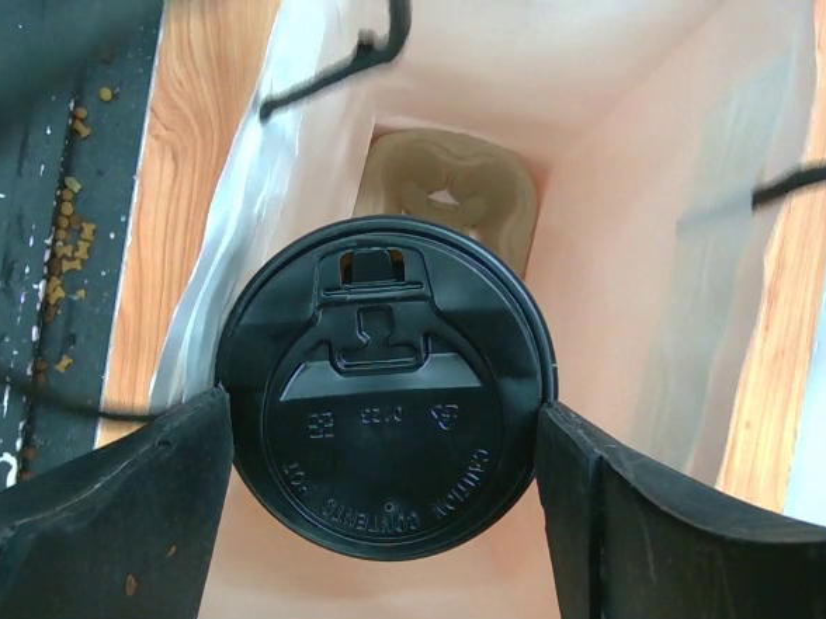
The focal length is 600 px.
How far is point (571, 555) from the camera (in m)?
0.11
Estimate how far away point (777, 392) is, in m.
0.65
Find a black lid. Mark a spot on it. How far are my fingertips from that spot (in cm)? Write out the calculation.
Where the fingertips would meet: pixel (382, 406), depth: about 14.9 cm
Black lid: pixel (385, 375), depth: about 14.4 cm
Ahead = object depth - fingertip depth = 14.4 - 14.9 = -0.5 cm
Right of the fingertips: about 0.1 cm
Down from the fingertips: about -0.8 cm
Total distance = sqrt(ahead^2 + right^2 + down^2) = sqrt((-0.5)^2 + 0.1^2 + (-0.8)^2) = 0.9 cm
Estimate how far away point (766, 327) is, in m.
0.63
